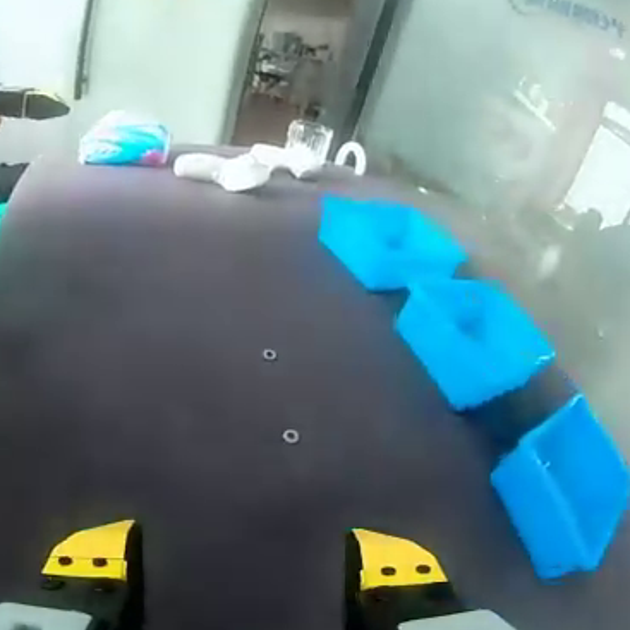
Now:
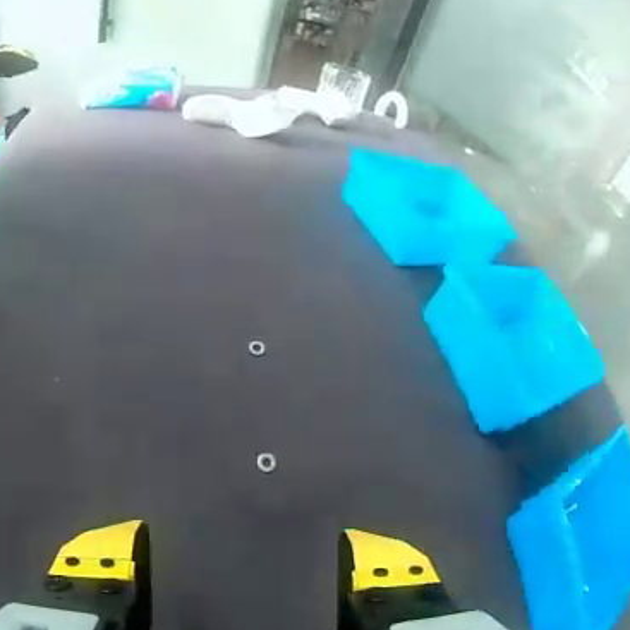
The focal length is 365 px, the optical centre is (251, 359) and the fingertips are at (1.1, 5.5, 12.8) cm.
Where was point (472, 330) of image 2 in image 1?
[437, 332]
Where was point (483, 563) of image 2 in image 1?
[478, 530]
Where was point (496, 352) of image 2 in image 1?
[461, 347]
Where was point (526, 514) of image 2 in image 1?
[505, 468]
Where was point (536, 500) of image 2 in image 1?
[512, 455]
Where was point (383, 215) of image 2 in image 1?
[354, 249]
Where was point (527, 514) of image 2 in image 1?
[507, 468]
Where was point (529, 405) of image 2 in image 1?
[493, 385]
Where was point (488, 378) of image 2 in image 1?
[455, 368]
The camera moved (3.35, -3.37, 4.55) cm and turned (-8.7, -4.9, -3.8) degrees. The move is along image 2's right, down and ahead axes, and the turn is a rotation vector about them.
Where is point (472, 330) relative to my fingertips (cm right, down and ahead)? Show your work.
Same point in image 1: (437, 332)
Lens distortion: large, but it mostly cancels out here
Without the rotation = (437, 332) rotated by (8.7, 4.9, 3.8) degrees = (486, 287)
Parallax in y = 287 − 330 = -43 px
Pixels from centre = 287 − 359 = -72 px
Depth = (focal length × move down − pixels from centre × move ahead) / parallax = (365 × (-3.37) − (-72) × 4.55) / (-43) = (-1230.05 − (-327.6)) / (-43) = -902.45 / (-43) = 21.0 cm
Right of the camera ≈ 14.7 cm
Down from the camera ≈ -1.9 cm
From the fingertips = (right, down, depth) − fingertips = (14.7, -1.9, 21.0) − (1.1, 5.5, 12.8) = (13.6, -7.4, 8.2) cm
Is that point where the fingertips would close? no
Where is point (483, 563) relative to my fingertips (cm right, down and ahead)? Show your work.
Same point in image 1: (478, 530)
Lens distortion: too large to triangulate
Depth by eye ≈ 16.7 cm
Right of the camera ≈ 14.5 cm
Down from the camera ≈ 12.8 cm
From the fingertips = (right, down, depth) − fingertips = (14.5, 12.8, 16.7) − (1.1, 5.5, 12.8) = (13.4, 7.3, 3.9) cm
Is that point where the fingertips would close? no
